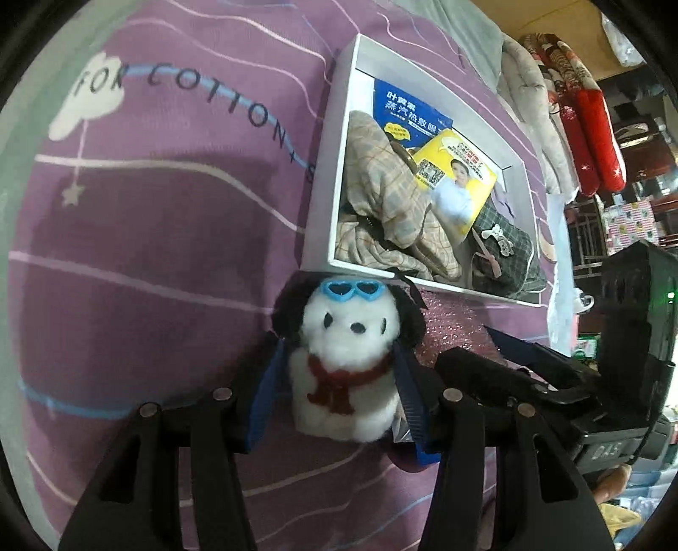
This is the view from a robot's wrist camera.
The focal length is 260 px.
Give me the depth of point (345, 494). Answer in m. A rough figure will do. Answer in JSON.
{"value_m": 0.11}
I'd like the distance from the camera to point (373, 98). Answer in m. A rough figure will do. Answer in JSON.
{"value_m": 0.18}
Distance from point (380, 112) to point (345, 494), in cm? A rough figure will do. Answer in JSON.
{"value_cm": 27}
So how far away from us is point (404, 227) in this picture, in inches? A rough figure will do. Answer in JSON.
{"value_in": 4}
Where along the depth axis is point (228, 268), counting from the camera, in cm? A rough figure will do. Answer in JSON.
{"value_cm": 10}
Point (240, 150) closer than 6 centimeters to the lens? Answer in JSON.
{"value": false}
